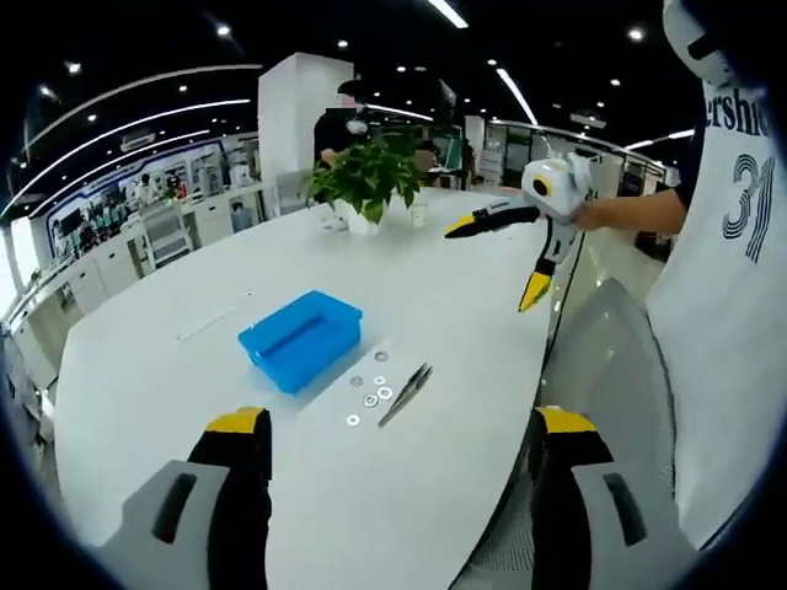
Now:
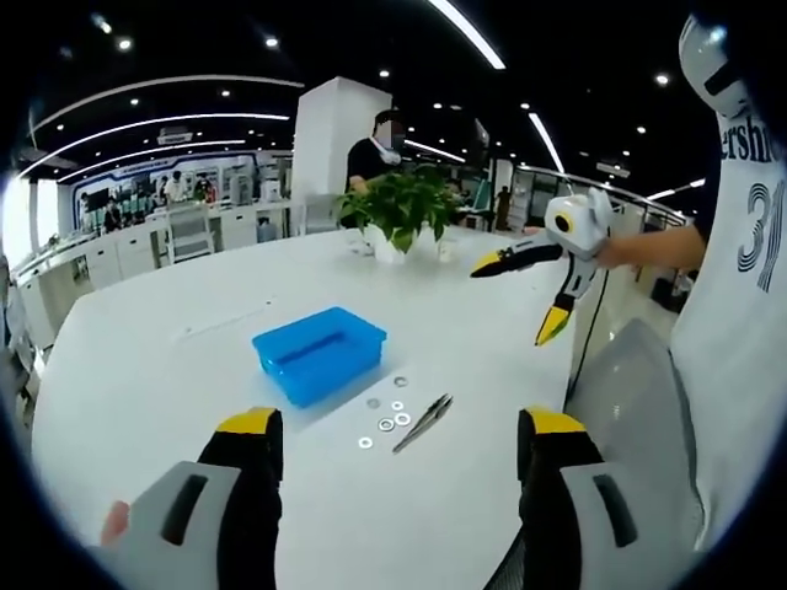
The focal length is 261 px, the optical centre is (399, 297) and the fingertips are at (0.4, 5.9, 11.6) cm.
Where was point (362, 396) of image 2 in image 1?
[345, 375]
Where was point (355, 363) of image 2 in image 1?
[336, 344]
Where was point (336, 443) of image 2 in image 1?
[325, 424]
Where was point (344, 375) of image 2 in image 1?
[327, 358]
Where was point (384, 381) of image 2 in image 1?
[365, 358]
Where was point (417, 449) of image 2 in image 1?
[400, 421]
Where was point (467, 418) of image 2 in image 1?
[449, 386]
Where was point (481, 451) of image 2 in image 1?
[463, 418]
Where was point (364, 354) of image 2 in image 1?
[344, 335]
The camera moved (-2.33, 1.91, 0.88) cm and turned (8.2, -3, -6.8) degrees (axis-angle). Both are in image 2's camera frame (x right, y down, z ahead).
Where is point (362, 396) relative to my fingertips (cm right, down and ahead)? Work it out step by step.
Match in image 1: (345, 375)
Lens distortion: small
With the camera's turn undone = (345, 375) rotated by (-8.2, 3, 6.8) degrees = (345, 410)
Parallax in x = 345 - 362 = -17 px
Pixels from centre = 345 - 399 = -54 px
Depth = (focal length * move right - pixels from centre * move ahead) / parallax = (261 * (-2.33) - (-54) * 0.88) / (-17) = (-608.13 - (-47.52)) / (-17) = -560.61 / (-17) = 33.0 cm
Right of the camera ~ -4.9 cm
Down from the camera ~ 13.2 cm
Offset = (right, down, depth) - fingertips = (-4.9, 13.2, 33.0) - (0.4, 5.9, 11.6) = (-5.3, 7.3, 21.4) cm
Between the fingers? no
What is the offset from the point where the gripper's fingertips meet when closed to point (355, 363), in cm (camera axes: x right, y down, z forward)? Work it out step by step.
Match in image 1: (336, 344)
Lens distortion: too large to triangulate
Depth by eye ~ 34.9 cm
Right of the camera ~ -6.0 cm
Down from the camera ~ 9.0 cm
Offset = (right, down, depth) - fingertips = (-6.0, 9.0, 34.9) - (0.4, 5.9, 11.6) = (-6.4, 3.1, 23.3) cm
Between the fingers? no
